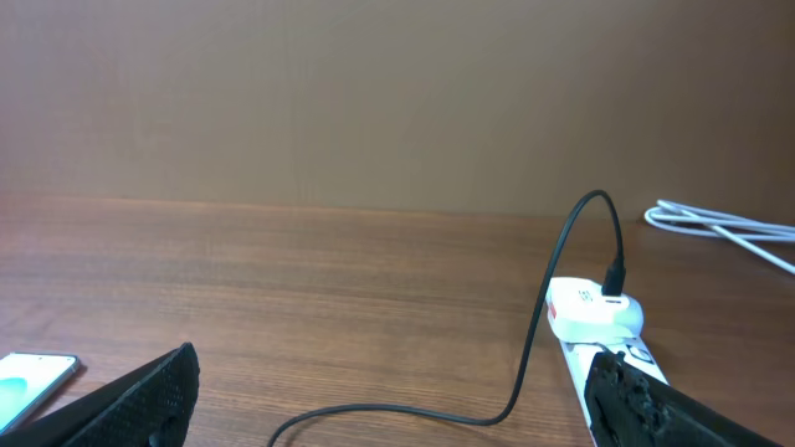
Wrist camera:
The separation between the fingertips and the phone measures 382 millimeters.
